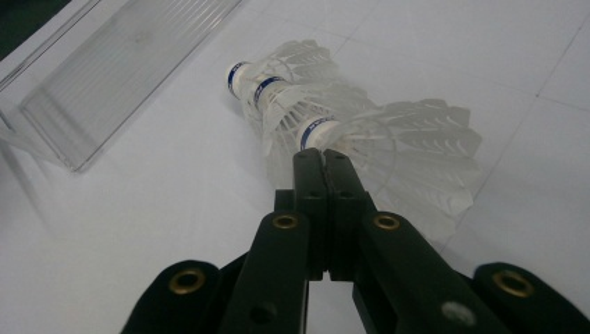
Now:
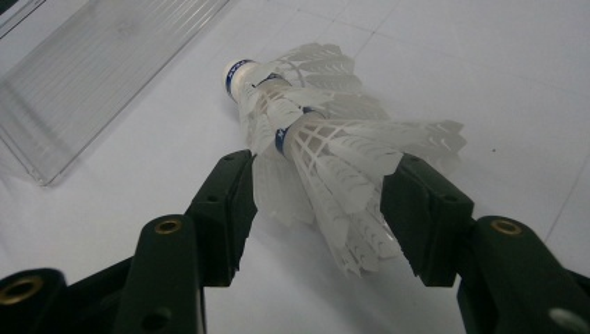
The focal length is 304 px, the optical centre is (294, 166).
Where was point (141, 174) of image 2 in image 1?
[152, 160]
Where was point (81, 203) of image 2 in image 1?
[104, 185]
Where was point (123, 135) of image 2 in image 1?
[138, 129]
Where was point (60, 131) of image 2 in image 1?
[87, 127]
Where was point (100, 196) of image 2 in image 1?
[119, 179]
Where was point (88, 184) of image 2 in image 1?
[109, 169]
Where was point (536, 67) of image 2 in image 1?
[480, 65]
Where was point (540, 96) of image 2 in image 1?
[481, 89]
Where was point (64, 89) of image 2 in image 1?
[90, 92]
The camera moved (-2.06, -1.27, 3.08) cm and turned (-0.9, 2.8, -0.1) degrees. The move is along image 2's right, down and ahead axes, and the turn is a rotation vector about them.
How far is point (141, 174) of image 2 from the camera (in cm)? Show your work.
In image 1: (152, 160)
Lens distortion: small
Corrected for the turn = (152, 160) rotated by (0.9, -2.8, 0.1) degrees = (133, 155)
Shift in y = 155 − 174 = -19 px
Pixels from centre = 155 − 166 = -11 px
Depth = (focal length × move down − pixels from centre × move ahead) ÷ shift = (304 × (-1.27) − (-11) × 3.08) ÷ (-19) = (-386.08 − (-33.88)) ÷ (-19) = -352.2 ÷ (-19) = 18.5 cm
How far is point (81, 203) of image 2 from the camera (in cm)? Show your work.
In image 1: (104, 185)
Lens distortion: small
Corrected for the turn = (104, 185) rotated by (0.9, -2.8, 0.1) degrees = (83, 180)
Shift in y = 180 − 203 = -23 px
Pixels from centre = 180 − 166 = 14 px
Depth = (focal length × move down − pixels from centre × move ahead) ÷ shift = (304 × (-1.27) − 14 × 3.08) ÷ (-23) = (-386.08 − 43.12) ÷ (-23) = -429.2 ÷ (-23) = 18.7 cm
